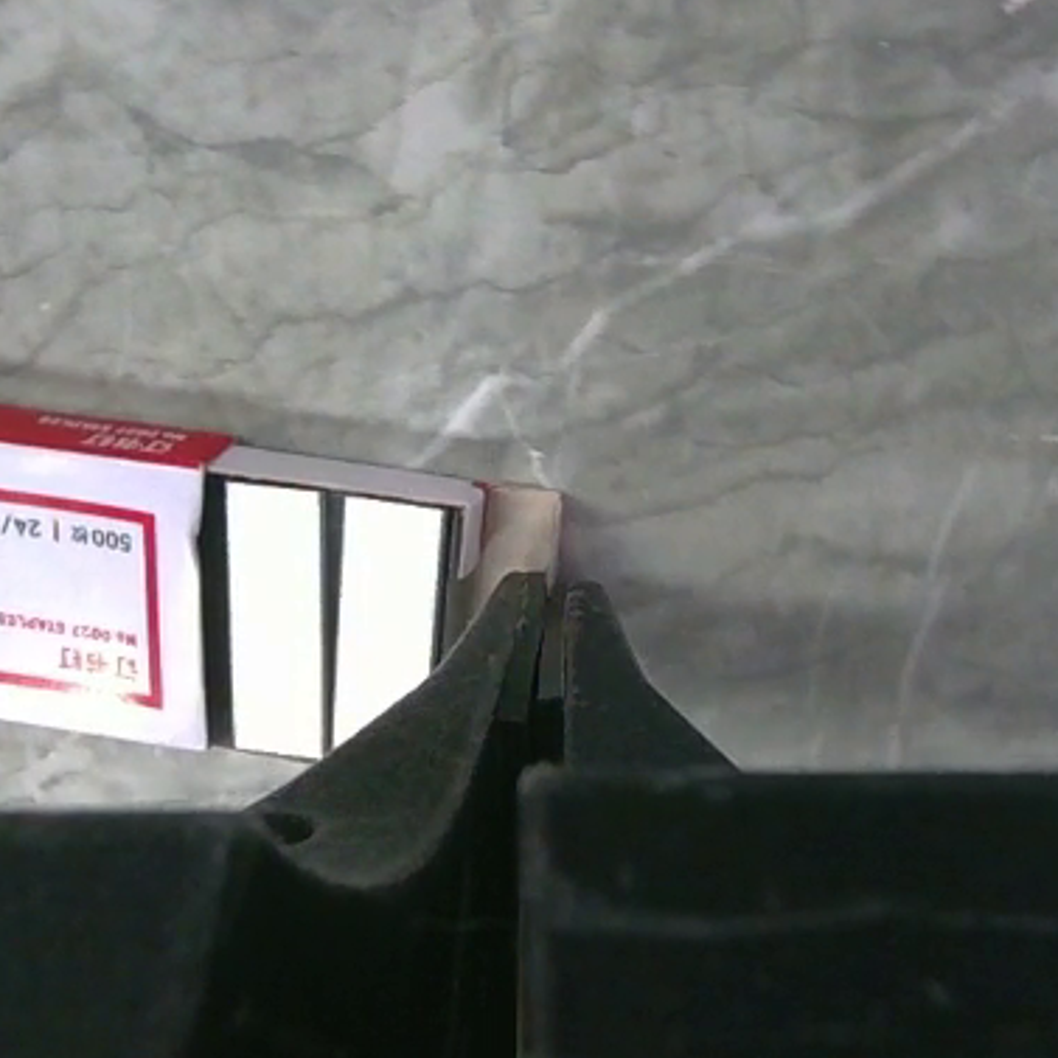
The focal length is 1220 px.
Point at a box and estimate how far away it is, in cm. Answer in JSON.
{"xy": [96, 576], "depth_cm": 14.9}
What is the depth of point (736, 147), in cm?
13.4
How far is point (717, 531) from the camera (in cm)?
14.7
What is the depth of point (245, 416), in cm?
15.1
